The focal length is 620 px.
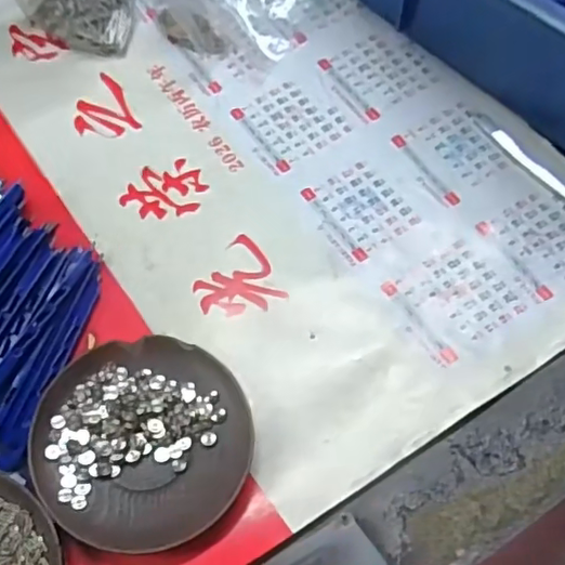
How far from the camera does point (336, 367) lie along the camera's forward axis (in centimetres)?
35.2

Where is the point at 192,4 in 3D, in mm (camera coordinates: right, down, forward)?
(-62, -176, 461)

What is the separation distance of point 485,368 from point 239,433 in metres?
0.141

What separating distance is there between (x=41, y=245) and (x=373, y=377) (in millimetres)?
212

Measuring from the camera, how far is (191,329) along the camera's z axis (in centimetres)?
36.3

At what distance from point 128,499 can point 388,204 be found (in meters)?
0.239

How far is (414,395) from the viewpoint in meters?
0.342

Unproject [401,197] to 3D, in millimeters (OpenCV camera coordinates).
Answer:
(72, -47, 415)

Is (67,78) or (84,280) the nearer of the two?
(84,280)

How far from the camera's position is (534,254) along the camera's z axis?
0.394m

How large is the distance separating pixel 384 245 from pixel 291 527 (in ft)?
0.596

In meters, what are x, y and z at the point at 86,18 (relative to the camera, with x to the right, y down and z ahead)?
(-0.137, -0.173, 0.469)

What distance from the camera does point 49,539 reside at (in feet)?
0.940

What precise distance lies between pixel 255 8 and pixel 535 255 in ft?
0.839

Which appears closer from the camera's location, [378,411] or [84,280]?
[378,411]

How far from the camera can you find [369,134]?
1.445 feet

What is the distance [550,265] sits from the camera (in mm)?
390

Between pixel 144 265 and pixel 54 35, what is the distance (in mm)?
200

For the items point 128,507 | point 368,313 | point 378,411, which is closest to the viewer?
point 128,507

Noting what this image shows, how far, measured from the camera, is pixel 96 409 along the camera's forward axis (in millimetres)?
323

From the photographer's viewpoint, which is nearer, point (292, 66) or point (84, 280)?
point (84, 280)

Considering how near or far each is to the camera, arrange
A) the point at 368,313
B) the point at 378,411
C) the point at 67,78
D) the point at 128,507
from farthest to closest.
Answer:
the point at 67,78 → the point at 368,313 → the point at 378,411 → the point at 128,507

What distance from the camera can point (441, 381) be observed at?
347 millimetres
